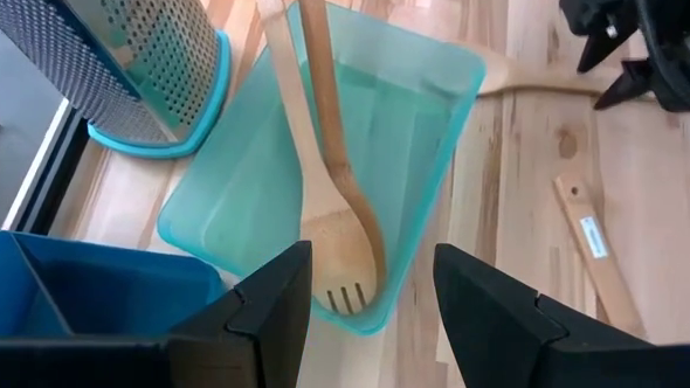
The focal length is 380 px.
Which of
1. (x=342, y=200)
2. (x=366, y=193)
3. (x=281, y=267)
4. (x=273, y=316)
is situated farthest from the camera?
(x=366, y=193)

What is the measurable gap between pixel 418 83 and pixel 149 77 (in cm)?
25.5

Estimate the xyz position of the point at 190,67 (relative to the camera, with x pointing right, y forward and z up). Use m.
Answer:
(-0.133, 0.325, 0.109)

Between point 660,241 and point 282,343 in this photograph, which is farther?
point 660,241

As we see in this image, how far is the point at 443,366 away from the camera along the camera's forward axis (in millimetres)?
310

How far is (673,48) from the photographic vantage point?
10.75 inches

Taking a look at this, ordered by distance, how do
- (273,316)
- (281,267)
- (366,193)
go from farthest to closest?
1. (366,193)
2. (281,267)
3. (273,316)

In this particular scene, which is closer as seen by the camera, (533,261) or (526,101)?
(533,261)

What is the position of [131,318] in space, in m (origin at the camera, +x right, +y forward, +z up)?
(-0.172, 0.298, -0.100)

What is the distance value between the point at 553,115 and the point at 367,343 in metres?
0.293

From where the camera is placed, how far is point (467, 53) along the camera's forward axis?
40.9 centimetres

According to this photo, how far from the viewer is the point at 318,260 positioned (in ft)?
1.021

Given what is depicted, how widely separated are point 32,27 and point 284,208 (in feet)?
0.712

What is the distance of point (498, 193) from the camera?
36.1 cm

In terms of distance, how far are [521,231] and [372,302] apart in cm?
15.2

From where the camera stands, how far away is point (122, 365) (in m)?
0.034

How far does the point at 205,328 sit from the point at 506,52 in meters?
0.444

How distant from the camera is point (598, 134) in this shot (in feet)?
1.250

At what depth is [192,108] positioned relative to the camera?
34.1cm

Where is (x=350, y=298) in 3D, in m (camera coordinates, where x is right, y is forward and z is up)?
(0.004, 0.316, -0.088)

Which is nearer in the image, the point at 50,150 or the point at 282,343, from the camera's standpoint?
the point at 282,343

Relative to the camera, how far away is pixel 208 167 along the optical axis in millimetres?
364

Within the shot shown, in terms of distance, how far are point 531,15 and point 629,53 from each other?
0.111 metres
